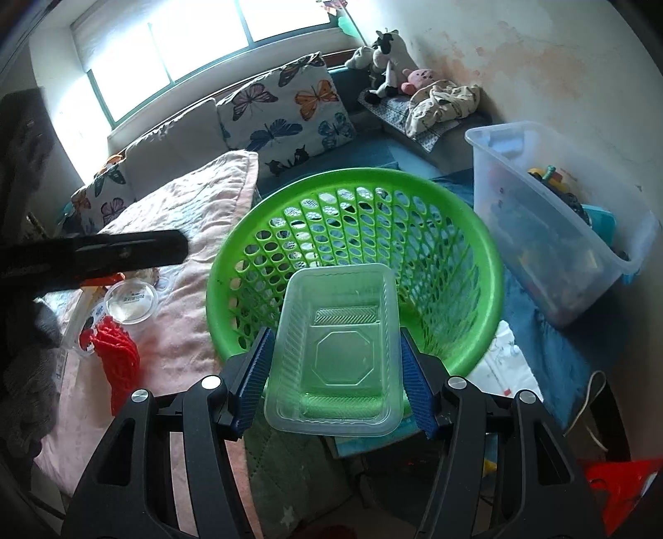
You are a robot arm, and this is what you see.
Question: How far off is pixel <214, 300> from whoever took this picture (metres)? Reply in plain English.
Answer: 0.21 metres, roughly.

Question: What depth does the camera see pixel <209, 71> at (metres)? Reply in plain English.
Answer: Its depth is about 1.26 metres.

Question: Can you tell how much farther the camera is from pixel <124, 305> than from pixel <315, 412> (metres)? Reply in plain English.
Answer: Pixel <124, 305> is farther by 0.11 metres.

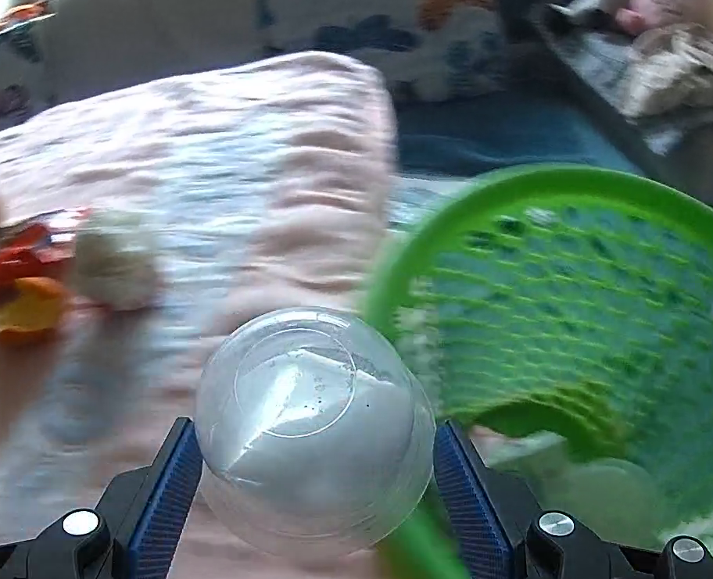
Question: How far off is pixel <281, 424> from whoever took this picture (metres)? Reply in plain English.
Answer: 0.11 metres, roughly.

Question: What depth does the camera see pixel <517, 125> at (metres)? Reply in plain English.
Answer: Its depth is about 0.96 metres.

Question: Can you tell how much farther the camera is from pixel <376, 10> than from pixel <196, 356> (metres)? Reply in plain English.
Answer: Pixel <376, 10> is farther by 0.75 metres.

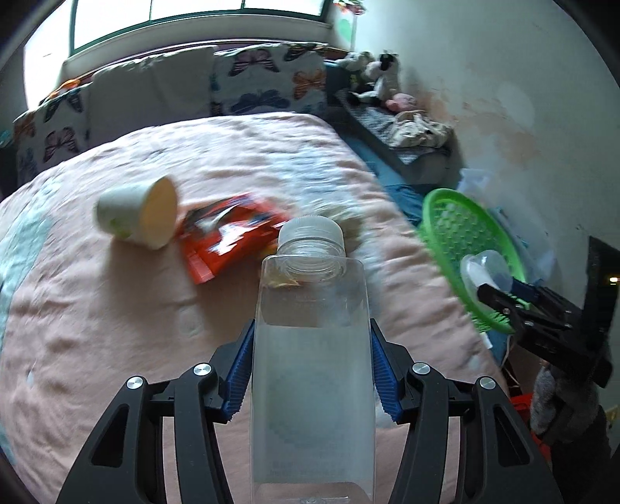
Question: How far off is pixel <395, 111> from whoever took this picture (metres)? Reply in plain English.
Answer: 0.94 metres, roughly.

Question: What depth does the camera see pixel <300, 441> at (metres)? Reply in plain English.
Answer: Its depth is about 0.08 metres.

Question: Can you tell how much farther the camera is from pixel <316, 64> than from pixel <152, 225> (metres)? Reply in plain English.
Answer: Pixel <316, 64> is farther by 0.67 metres.

